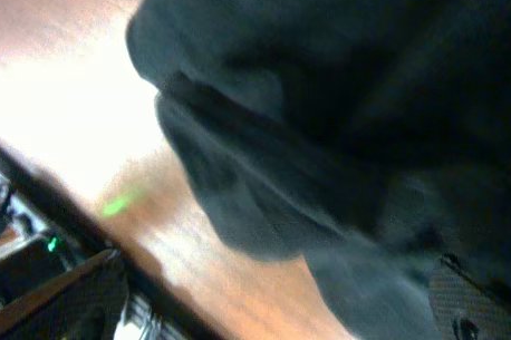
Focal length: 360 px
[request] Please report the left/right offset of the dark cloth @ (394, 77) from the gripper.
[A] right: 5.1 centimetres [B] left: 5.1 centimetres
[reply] A
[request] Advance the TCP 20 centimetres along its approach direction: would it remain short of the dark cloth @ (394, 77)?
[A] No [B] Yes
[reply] A
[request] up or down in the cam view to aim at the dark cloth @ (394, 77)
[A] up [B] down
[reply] A
